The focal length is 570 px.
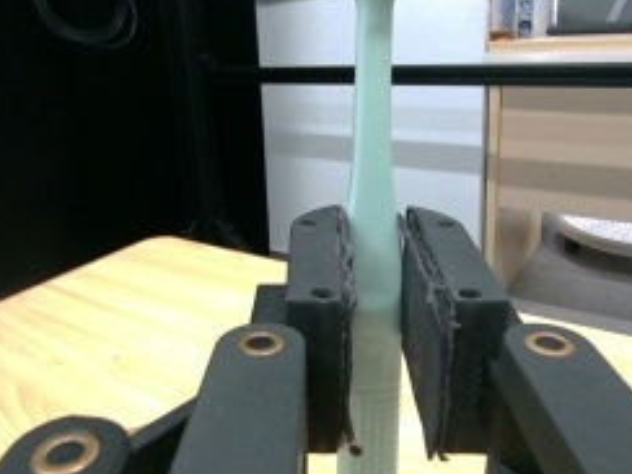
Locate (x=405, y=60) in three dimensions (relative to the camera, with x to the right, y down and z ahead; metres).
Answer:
(0.235, -0.465, 1.465)

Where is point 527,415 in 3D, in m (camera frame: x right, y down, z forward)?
(0.024, 0.020, 0.064)

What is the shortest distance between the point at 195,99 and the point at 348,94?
1.426ft

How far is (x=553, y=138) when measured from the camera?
54.82 inches

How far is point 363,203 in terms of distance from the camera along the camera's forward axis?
9.7 cm

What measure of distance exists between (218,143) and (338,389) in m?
1.655

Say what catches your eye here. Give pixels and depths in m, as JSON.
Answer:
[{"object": "pale green toothbrush", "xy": [374, 104], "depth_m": 0.095}]

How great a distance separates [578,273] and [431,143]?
2.431 feet

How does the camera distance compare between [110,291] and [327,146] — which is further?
[327,146]

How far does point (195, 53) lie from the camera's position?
1.509 metres

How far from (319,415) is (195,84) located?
61.17 inches

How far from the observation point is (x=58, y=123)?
1.382m

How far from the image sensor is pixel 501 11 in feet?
4.448

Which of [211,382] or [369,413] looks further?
[369,413]

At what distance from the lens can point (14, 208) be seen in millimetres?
1333

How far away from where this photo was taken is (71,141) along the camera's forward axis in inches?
55.74

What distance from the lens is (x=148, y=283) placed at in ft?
1.646

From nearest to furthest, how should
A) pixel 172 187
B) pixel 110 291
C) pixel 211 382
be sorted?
pixel 211 382 → pixel 110 291 → pixel 172 187
